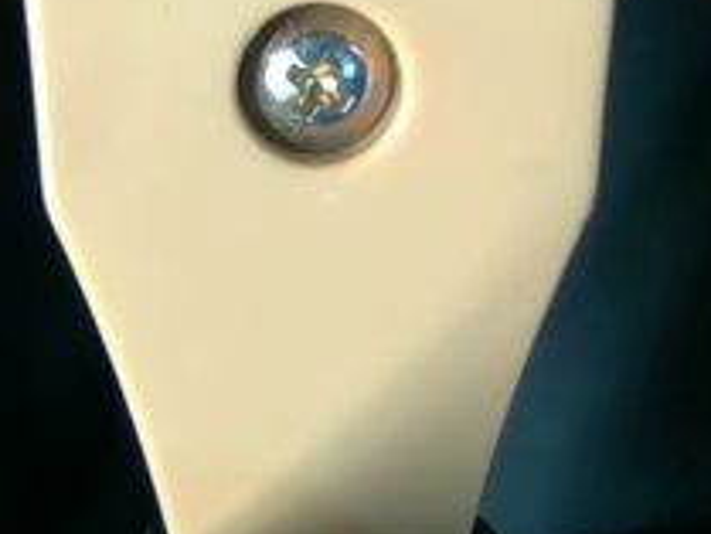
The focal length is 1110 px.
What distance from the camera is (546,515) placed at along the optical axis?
194mm

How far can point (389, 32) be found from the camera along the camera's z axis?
0.060 meters

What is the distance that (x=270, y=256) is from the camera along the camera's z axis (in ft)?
0.217

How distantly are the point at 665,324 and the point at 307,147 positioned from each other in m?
0.130

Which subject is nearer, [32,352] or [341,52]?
[341,52]

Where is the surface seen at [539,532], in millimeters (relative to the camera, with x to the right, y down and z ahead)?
(31, 46, 195)

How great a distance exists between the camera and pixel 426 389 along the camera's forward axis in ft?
0.234

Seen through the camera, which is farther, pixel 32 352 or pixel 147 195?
pixel 32 352

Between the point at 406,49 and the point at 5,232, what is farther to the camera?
the point at 5,232

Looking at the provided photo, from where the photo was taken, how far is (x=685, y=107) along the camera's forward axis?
16.9 centimetres

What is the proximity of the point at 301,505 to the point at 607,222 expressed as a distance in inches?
4.39

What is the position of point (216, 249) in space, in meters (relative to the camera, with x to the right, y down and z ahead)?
(-0.008, -0.001, 0.066)

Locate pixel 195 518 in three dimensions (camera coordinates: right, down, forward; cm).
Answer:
(-1.1, 1.7, 7.6)

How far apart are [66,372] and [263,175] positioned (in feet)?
0.435

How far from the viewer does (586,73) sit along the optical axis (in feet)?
0.203

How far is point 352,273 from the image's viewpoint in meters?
0.067

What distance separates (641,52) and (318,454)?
112 mm

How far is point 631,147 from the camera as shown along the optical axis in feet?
0.562

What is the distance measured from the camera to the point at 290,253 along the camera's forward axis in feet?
0.217
